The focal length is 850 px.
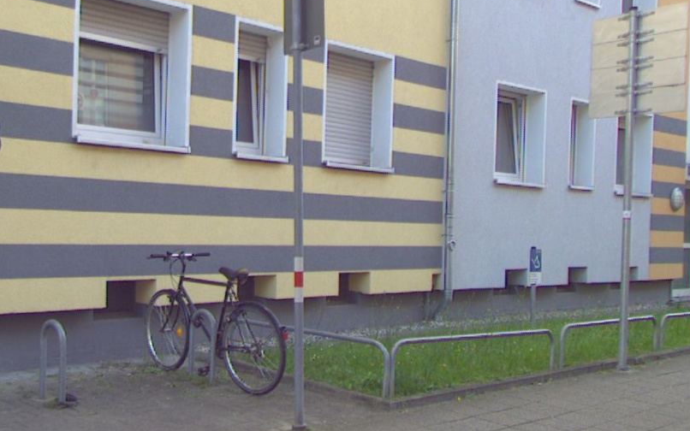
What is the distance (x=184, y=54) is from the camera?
318 inches

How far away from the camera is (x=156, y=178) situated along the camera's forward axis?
7705mm

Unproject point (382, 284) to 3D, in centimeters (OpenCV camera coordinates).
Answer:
(42, 80, 1036)

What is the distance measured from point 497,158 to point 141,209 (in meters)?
7.30

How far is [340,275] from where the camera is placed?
10455 mm

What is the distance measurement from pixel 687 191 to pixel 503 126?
4504 millimetres

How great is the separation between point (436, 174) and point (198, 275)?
15.9ft

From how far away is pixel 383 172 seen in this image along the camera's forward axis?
1036cm

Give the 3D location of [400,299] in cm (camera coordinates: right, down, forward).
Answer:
(65, 102, 1090)

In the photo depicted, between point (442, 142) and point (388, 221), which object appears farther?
point (442, 142)

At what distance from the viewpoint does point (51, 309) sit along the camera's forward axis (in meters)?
7.03

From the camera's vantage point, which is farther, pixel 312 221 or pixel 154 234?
pixel 312 221

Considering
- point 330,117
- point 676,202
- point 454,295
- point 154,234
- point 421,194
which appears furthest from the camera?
point 676,202

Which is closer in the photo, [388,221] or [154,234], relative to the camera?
[154,234]

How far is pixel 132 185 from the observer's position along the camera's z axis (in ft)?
24.5

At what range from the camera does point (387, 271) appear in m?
10.4

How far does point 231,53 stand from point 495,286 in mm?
5741

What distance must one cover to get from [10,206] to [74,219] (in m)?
0.63

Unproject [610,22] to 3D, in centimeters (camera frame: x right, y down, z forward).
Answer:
(268, -192, 937)

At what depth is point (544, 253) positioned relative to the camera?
12950 millimetres

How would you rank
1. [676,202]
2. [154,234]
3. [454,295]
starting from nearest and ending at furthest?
[154,234], [454,295], [676,202]

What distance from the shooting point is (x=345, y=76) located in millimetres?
10206

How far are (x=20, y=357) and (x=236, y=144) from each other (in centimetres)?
323
